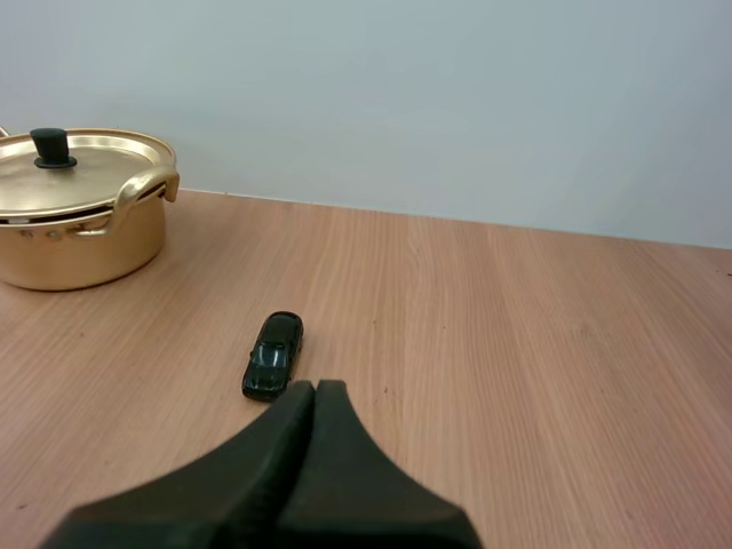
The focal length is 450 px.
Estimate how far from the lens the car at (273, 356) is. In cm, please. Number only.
27.6

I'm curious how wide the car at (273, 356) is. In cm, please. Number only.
2.8

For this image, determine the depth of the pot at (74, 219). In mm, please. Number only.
292

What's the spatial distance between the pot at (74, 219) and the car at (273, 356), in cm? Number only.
16.3

